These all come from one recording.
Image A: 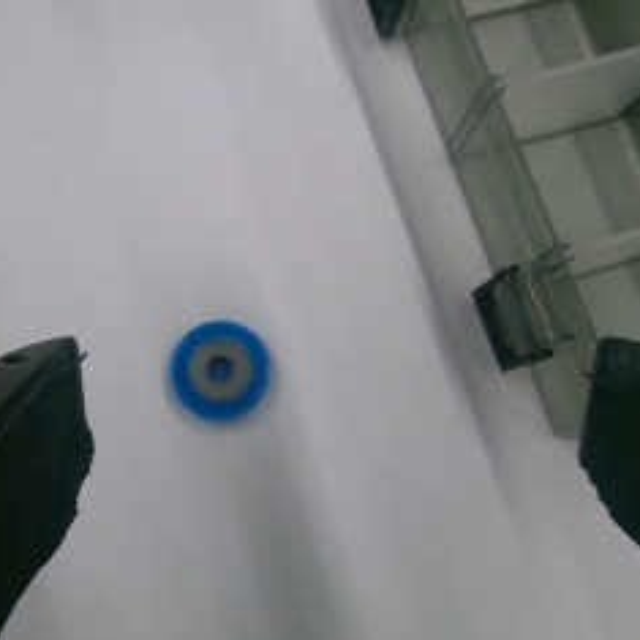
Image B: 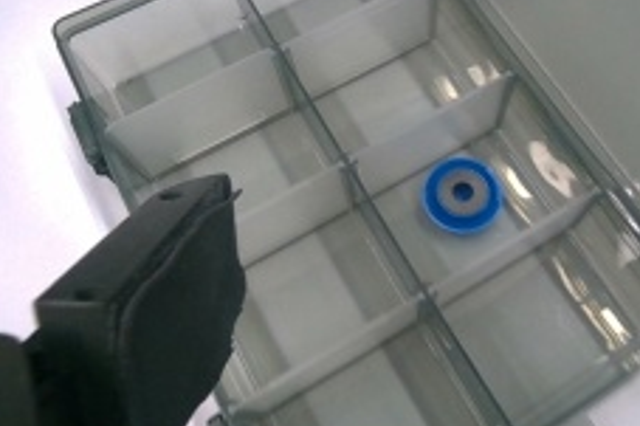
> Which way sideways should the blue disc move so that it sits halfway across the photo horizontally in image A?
right
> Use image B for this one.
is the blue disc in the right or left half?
right
